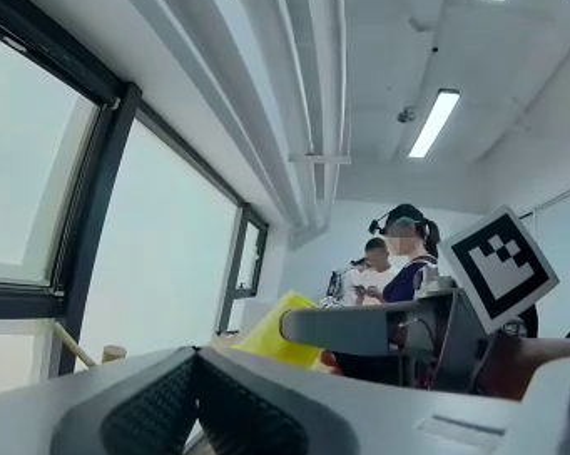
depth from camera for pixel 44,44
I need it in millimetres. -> About 415 mm.
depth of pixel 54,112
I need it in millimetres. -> About 563 mm.
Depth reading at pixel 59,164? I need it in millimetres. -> About 617 mm.
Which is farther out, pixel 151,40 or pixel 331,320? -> Pixel 151,40.
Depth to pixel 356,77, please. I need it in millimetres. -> About 2626 mm.
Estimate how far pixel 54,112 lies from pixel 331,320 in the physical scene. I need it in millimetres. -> About 985 mm.
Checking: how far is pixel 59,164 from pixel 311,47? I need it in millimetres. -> About 1132 mm.
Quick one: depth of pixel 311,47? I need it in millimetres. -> About 1002 mm.
